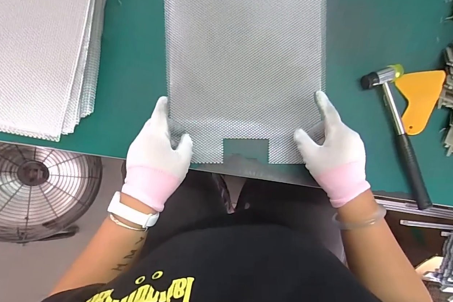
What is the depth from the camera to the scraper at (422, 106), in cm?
45.4
